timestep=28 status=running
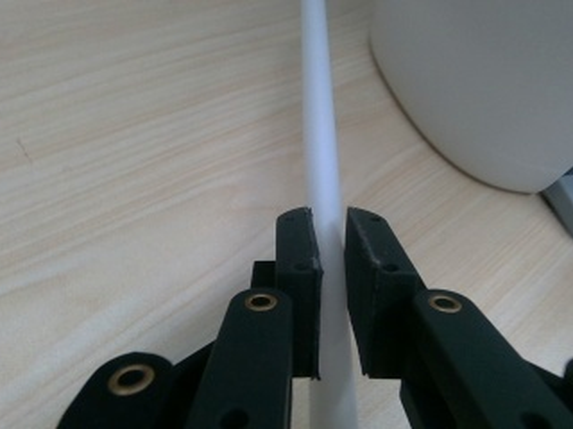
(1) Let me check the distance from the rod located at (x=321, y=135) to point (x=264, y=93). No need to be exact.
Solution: around 11 cm
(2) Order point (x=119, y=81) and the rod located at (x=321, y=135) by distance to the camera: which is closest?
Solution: the rod located at (x=321, y=135)
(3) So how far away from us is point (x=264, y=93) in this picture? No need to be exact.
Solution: around 22 cm
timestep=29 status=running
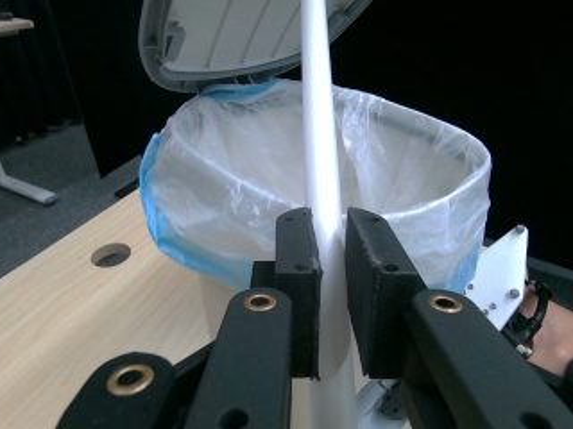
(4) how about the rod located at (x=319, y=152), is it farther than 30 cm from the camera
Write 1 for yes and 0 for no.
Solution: 0
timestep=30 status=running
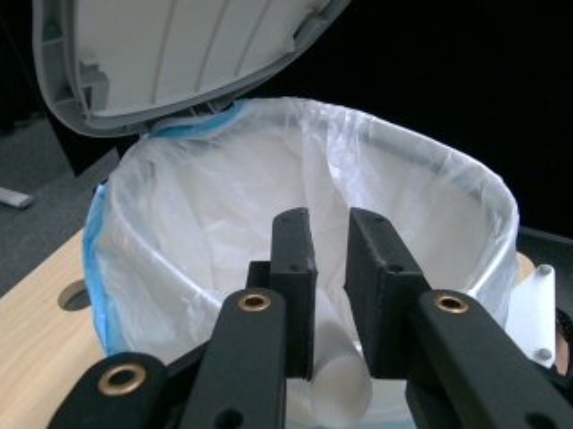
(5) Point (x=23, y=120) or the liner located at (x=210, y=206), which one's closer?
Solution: the liner located at (x=210, y=206)
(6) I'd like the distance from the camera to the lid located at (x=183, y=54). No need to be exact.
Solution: around 21 cm
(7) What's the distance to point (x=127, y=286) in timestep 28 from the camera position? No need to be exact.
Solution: around 15 cm
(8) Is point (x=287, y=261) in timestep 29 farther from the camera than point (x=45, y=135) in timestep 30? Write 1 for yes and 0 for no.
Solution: 0
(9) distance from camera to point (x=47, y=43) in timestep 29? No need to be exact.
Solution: around 211 cm
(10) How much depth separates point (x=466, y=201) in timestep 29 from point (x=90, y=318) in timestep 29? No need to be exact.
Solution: around 22 cm
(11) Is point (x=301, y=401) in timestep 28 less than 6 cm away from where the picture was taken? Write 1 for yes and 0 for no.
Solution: 0
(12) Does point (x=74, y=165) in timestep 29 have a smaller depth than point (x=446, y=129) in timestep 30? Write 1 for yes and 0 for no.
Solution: 0
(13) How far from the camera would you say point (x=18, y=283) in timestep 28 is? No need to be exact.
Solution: around 14 cm
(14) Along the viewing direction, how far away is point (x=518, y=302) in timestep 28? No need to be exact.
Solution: around 16 cm
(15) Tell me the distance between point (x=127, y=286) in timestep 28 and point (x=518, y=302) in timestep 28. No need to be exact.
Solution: around 16 cm
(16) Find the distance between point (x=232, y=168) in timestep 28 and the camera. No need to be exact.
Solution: around 19 cm
